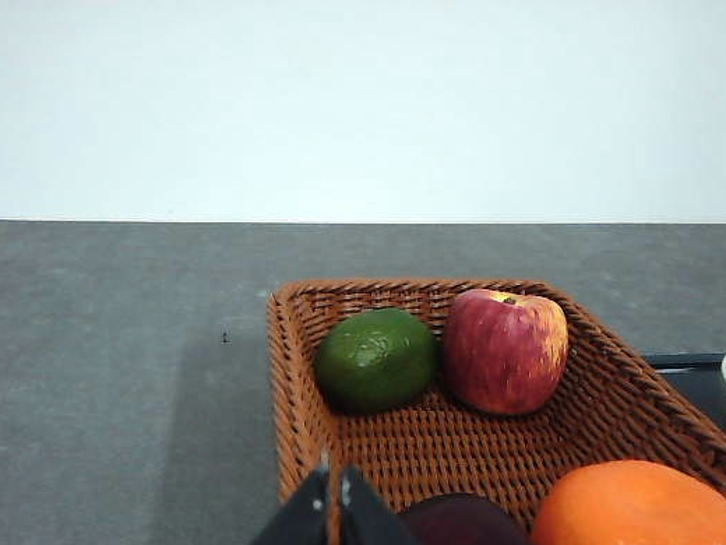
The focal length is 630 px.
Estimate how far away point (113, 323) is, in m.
0.492
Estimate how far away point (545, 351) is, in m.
0.346
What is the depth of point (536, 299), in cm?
36.4
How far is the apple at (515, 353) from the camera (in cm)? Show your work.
Actual span ≈ 6.7 cm
Edges: (443, 345), (565, 360)
Span in the image = √((565 − 443)² + (360 − 345)²) = 123 px
Depth = focal length × actual span / span in the image = 630 × 6.7 / 123 = 34.3 cm
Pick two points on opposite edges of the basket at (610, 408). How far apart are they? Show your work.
Actual span ≈ 20.9 cm
Edges: (271, 370), (720, 432)
Span in the image = √((720 − 271)² + (432 − 370)²) = 453 px
